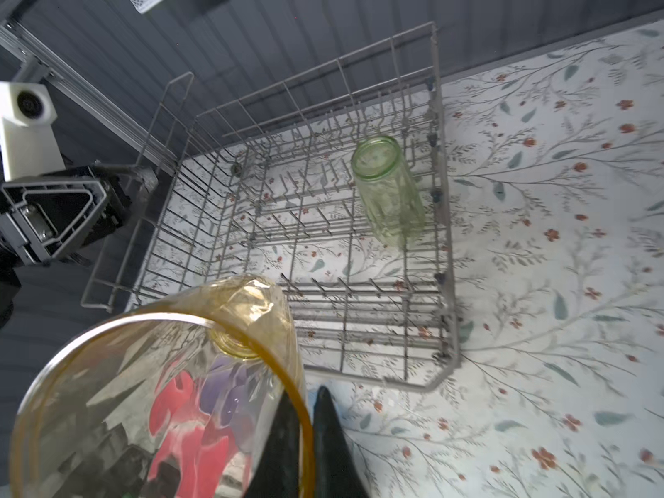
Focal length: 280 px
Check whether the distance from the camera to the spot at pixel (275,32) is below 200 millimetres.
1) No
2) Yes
1
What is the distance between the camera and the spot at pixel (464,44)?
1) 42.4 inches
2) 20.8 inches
2
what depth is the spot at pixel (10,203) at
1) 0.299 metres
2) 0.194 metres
2
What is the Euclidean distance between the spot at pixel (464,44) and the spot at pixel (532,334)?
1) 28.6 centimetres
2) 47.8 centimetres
2
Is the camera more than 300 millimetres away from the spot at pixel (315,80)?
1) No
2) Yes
2
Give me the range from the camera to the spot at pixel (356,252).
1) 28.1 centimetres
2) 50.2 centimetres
2
